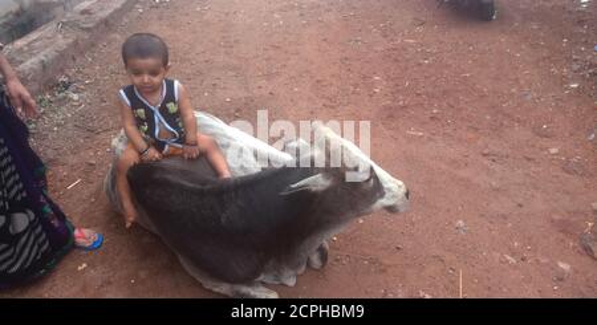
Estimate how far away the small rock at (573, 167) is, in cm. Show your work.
Edges: (562, 167), (584, 167)
Physical size ~ 17.8 cm
Size in pixels = 584 - 562 = 22 px
Focal length ~ 520 px
Depth = focal length * physical size / size in pixels = 520 * 17.8 / 22 = 420.7 cm
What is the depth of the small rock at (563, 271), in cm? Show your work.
Edges: (562, 261), (562, 281)
Physical size ~ 12.5 cm
Size in pixels = 281 - 261 = 20 px
Depth = focal length * physical size / size in pixels = 520 * 12.5 / 20 = 325.0 cm
